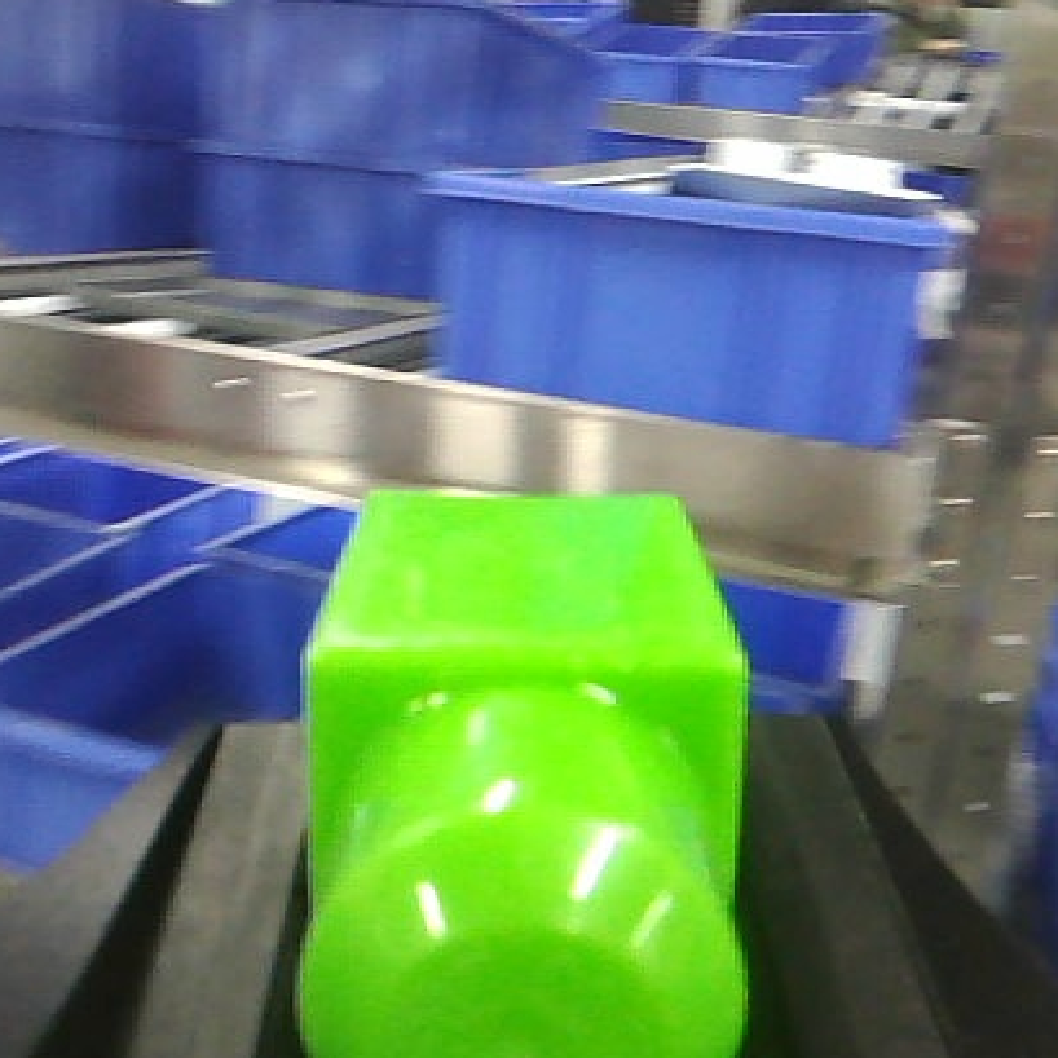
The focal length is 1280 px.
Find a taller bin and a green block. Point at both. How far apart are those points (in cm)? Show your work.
Taller bin: pixel (681, 303), depth ≈ 88.8 cm
Green block: pixel (526, 655), depth ≈ 9.1 cm
Offset across the image ≈ 16.7 cm
Depth offset = 88.8 − 9.1 = 79.7 cm
Total distance = √(offset across the image² + depth offset²) = √(16.7² + 79.7²) = 81.4 cm
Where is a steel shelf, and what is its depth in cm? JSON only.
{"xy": [347, 420], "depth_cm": 95.3}
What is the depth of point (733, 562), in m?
0.861
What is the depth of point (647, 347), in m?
0.905
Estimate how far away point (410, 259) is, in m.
1.450
